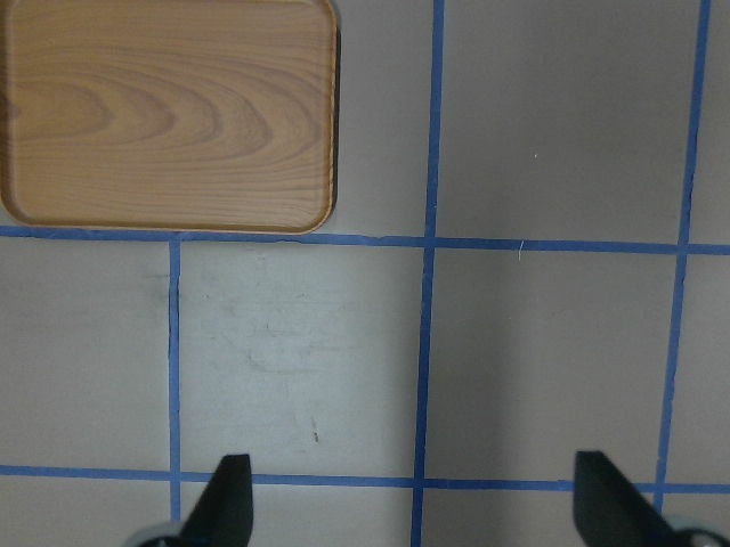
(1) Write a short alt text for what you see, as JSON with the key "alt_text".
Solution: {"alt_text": "A wood-grain tray on a pale surface marked with a grid of blue lines, seen between two dark gripper fingers"}
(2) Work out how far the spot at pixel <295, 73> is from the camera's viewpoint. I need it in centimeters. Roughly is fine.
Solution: roughly 48 centimetres
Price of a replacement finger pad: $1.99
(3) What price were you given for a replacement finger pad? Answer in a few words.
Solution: $1.99 per pad
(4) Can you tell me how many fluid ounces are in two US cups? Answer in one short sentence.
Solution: Two US cups hold 16 US fluid ounces.
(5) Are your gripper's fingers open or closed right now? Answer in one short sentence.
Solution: My gripper's fingers are open, with a gap between them.
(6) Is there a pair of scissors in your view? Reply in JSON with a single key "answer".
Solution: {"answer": "no"}
